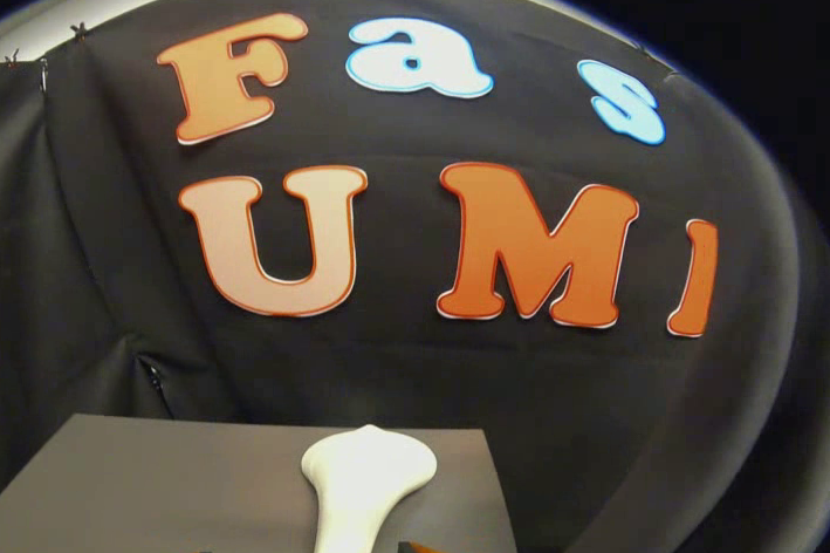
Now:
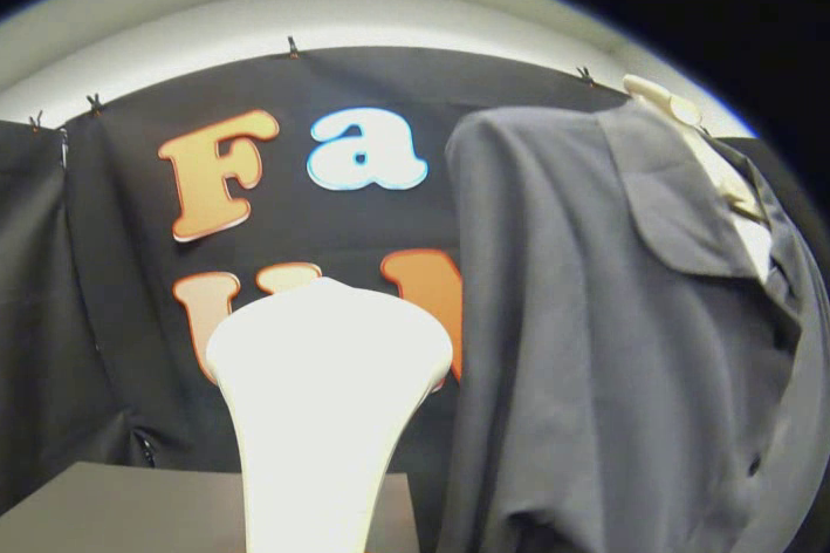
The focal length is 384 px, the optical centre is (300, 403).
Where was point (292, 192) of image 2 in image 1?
[326, 91]
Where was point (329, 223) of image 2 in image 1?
[374, 126]
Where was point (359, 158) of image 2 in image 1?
[410, 63]
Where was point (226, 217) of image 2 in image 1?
[244, 116]
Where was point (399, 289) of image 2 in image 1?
[461, 202]
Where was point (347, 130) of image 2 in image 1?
[393, 36]
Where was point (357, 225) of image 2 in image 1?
[409, 131]
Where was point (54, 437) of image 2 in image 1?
[48, 376]
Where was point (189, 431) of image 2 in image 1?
[201, 352]
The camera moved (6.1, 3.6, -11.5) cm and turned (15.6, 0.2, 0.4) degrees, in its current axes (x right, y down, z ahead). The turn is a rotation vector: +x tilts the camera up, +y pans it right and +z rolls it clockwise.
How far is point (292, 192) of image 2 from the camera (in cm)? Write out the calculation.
Same point in image 1: (326, 91)
Lens distortion: too large to triangulate
Estimated depth ≈ 73.5 cm
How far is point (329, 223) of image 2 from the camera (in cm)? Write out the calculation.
Same point in image 1: (374, 126)
Lens distortion: too large to triangulate
Estimated depth ≈ 73.6 cm
